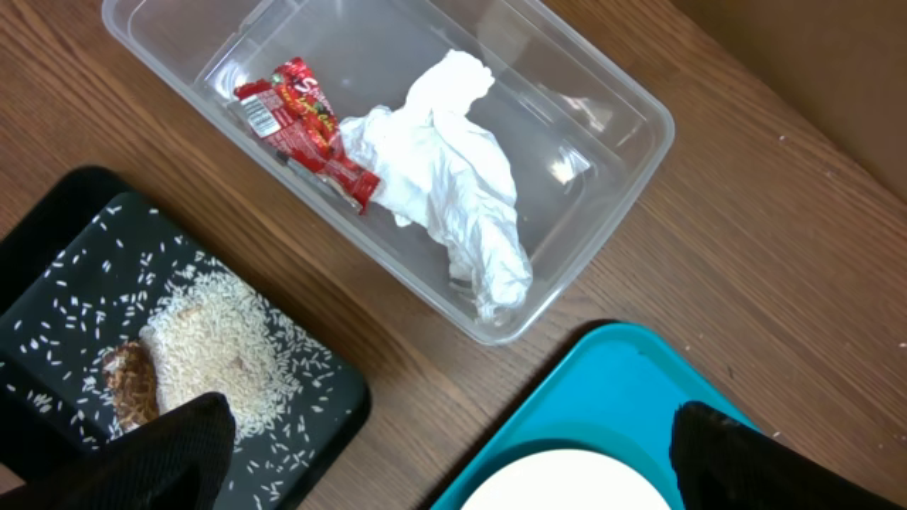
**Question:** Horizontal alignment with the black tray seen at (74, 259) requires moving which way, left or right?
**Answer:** For the black tray seen at (74, 259), it's left.

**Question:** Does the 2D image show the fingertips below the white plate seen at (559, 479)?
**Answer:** No.

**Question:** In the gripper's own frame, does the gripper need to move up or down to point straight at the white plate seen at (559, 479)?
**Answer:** Shift down.

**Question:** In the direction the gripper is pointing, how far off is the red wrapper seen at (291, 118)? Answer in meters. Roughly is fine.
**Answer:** 0.29 m ahead.

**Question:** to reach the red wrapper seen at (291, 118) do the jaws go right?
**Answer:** no

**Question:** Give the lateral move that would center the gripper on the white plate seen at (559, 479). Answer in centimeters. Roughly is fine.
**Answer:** It's 8 cm right.

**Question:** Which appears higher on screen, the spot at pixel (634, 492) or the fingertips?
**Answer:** The fingertips are higher in the photo.

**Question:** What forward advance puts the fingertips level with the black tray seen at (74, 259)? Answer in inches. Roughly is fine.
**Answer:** Roughly 9 in ahead of the tips.

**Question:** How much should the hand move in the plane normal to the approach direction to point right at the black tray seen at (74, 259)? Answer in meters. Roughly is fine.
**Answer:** It's 0.29 m left and 0.08 m down in the gripper's frame.

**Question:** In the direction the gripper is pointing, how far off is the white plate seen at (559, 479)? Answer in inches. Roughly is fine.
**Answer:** That'd be 7 in.

